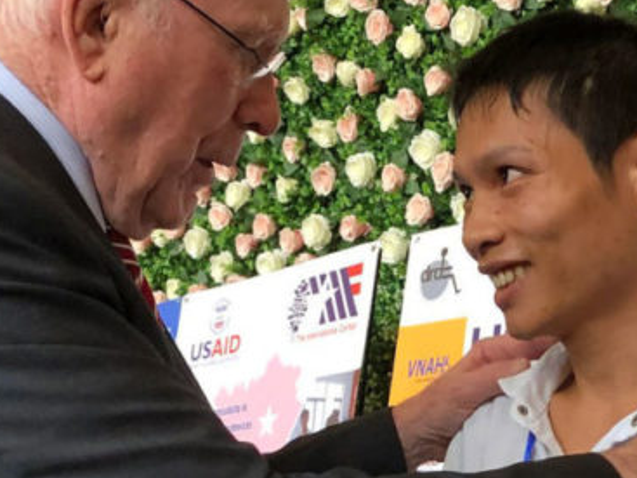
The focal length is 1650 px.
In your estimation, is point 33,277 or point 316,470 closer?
point 33,277

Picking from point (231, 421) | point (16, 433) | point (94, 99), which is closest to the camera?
point (16, 433)

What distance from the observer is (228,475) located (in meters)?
1.27

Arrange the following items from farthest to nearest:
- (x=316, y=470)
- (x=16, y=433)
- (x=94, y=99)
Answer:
(x=316, y=470), (x=94, y=99), (x=16, y=433)

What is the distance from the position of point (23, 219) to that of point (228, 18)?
35cm

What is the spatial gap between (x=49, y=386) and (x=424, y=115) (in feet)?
11.4

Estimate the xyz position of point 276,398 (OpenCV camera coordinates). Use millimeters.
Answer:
(-121, 464, 4787)

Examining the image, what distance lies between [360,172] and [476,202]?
3089mm

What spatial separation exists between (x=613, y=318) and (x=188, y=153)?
0.47 metres

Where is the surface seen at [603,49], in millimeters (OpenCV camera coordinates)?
(296, -196, 1731)

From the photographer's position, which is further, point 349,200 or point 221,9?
point 349,200

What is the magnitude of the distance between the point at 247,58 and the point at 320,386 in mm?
3075

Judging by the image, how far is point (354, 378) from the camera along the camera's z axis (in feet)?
14.8

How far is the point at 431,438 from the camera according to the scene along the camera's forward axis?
1.95 metres

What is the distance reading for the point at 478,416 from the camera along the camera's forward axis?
1873mm

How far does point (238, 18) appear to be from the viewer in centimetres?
158

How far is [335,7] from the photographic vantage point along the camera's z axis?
4.98 m

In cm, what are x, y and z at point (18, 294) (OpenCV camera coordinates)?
(-23, 4, 129)

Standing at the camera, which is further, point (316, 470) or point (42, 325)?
point (316, 470)

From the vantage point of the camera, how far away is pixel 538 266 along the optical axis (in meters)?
1.68

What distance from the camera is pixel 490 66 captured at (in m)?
1.77

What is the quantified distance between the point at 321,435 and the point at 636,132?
0.52 meters

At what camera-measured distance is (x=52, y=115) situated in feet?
5.06
